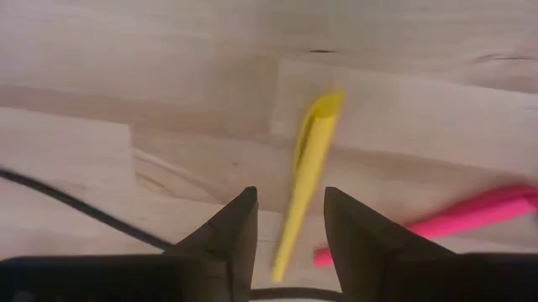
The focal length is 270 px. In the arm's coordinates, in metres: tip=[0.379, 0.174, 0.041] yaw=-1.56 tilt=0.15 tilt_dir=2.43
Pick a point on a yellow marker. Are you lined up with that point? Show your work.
Yellow marker: at (307, 175)
Where the gripper would land: (293, 150)
Gap right in the picture ≈ 0.008 m
Gap up in the picture ≈ -0.012 m
Picture right, in the arm's axes = (cos(yaw), sin(yaw)) = (cos(-1.56), sin(-1.56)) = (0.011, -1.000)
Picture up, in the arm's axes = (-sin(yaw), cos(yaw)) = (1.000, 0.011)
Move = gap right · picture right + gap up · picture up = 0.008 · (0.011, -1.000) + (-0.012) · (1.000, 0.011) = (-0.012, -0.008) m
Target = tip + move = (0.379, 0.174) + (-0.012, -0.008) = (0.367, 0.166) m
Distance to move = √((-0.012)² + (-0.008)²) = 0.014 m
Lined up (within 0.02 m)? 0.014 < 0.02, so yes
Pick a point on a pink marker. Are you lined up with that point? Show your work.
Pink marker: at (471, 213)
Where the gripper would land: (293, 150)
Gap right in the picture ≈ 0.104 m
Gap up in the picture ≈ -0.035 m
Picture right, in the arm's axes = (cos(yaw), sin(yaw)) = (cos(-1.56), sin(-1.56)) = (0.011, -1.000)
Picture up, in the arm's axes = (-sin(yaw), cos(yaw)) = (1.000, 0.011)
Move = gap right · picture right + gap up · picture up = 0.104 · (0.011, -1.000) + (-0.035) · (1.000, 0.011) = (-0.034, -0.104) m
Target = tip + move = (0.379, 0.174) + (-0.034, -0.104) = (0.345, 0.070) m
Distance to move = √((-0.034)² + (-0.104)²) = 0.109 m
Lined up (within 0.02 m)? 0.109 ≥ 0.02, so no
